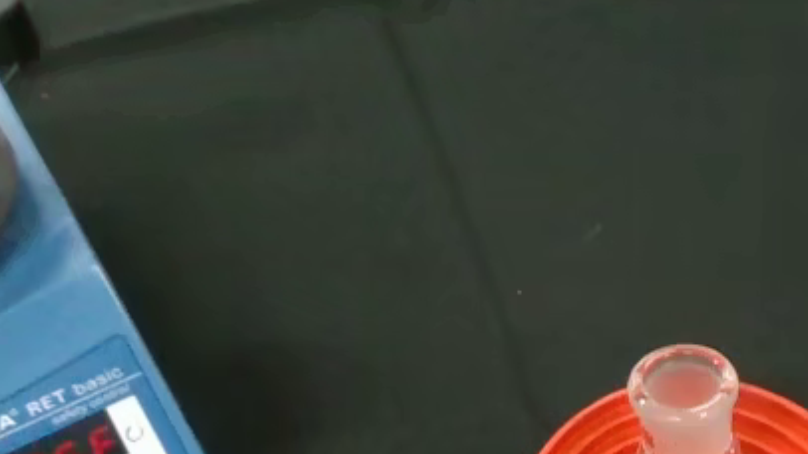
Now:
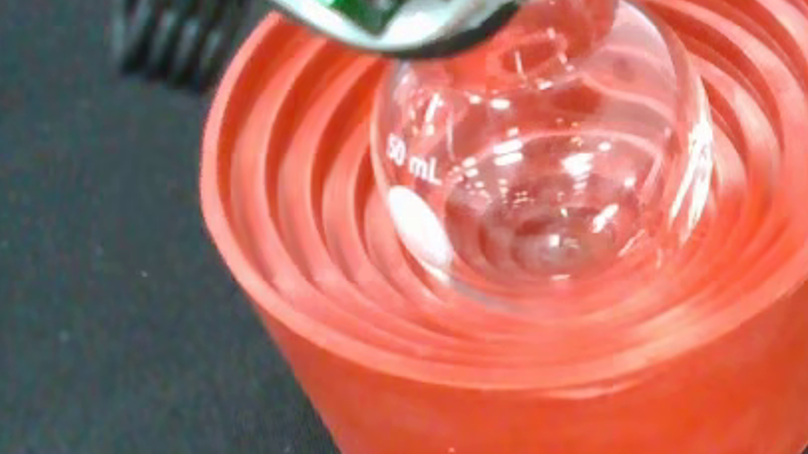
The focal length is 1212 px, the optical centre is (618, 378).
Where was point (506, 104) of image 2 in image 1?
out of view
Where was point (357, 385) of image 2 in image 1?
out of view
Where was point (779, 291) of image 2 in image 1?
out of view
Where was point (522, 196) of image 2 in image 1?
out of view
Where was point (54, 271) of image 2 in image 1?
out of view
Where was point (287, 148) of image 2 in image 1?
out of view
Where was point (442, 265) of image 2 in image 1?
out of view
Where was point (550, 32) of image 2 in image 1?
out of view
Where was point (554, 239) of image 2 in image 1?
out of view
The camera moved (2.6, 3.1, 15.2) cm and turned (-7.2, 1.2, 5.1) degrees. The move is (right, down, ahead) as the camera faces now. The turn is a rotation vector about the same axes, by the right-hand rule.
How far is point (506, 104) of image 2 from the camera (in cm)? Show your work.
In image 1: out of view, so can't triangulate
Depth ≈ 16.2 cm
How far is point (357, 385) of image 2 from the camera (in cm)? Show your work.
In image 1: out of view, so can't triangulate
Depth ≈ 15.6 cm
